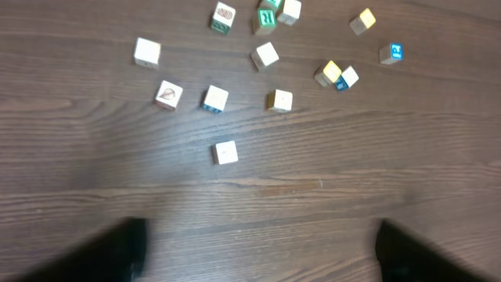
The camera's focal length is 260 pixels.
Estimate how much forward motion is left before the fingertips draw even with the whitish cube at 216,97. Answer in inches. Number only.
=> 11.9
How far must I push the gripper forward so the fingertips line up with the small letter cube at 169,93 (inches)? Number only.
=> 11.1
How big is the sideways gap from the hand to the whitish cube at 216,97, and which way (inches)? Number only. Use signs: + is right.
=> -2.1
For alignment with the small letter cube at 169,93, what lateral step should the arm take (inches)? Number only. Positive means right.
=> -4.6
